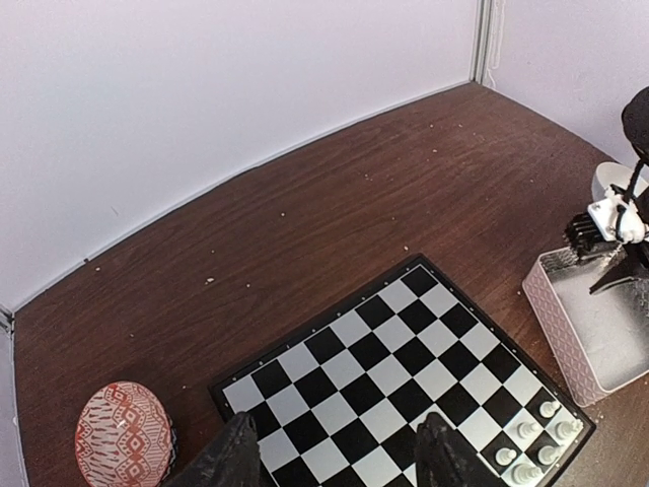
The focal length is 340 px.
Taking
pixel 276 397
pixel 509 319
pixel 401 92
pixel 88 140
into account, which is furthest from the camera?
pixel 401 92

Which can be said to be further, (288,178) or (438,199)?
(288,178)

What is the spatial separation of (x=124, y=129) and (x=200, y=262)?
0.748 feet

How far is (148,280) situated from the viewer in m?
0.426

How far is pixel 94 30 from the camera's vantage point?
0.296m

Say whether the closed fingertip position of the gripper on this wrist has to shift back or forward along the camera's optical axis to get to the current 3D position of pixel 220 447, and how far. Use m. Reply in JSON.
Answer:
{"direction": "back", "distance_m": 0.023}

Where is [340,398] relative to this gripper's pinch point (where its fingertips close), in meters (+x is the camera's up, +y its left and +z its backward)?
(-0.080, -0.005, -0.204)

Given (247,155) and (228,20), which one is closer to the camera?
(228,20)

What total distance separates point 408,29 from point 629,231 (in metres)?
0.568

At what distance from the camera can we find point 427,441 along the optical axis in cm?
8.4

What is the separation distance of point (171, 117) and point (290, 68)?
208 mm

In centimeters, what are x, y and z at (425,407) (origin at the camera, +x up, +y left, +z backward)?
(-14.0, -8.4, -28.2)

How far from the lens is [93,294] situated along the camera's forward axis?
41.9cm

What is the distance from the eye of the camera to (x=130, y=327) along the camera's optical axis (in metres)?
0.380

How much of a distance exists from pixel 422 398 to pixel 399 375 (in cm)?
3.1

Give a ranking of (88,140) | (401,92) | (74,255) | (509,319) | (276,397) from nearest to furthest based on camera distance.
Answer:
(276,397)
(509,319)
(88,140)
(74,255)
(401,92)

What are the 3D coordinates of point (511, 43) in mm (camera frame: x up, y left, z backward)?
(512, -433, -645)

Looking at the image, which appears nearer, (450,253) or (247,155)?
(450,253)

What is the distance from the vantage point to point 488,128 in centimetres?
59.1

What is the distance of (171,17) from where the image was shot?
0.348 metres

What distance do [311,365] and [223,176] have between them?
382 millimetres

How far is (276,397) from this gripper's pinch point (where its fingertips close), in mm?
232

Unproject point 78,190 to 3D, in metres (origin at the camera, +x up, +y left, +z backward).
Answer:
(0.096, 0.385, -0.411)

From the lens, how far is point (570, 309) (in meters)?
0.336

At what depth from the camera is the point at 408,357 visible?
0.316 meters

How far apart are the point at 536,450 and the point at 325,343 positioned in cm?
23.5

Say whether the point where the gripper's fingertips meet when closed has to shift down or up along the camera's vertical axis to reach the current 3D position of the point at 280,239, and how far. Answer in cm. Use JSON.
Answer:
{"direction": "up", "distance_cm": 7.1}
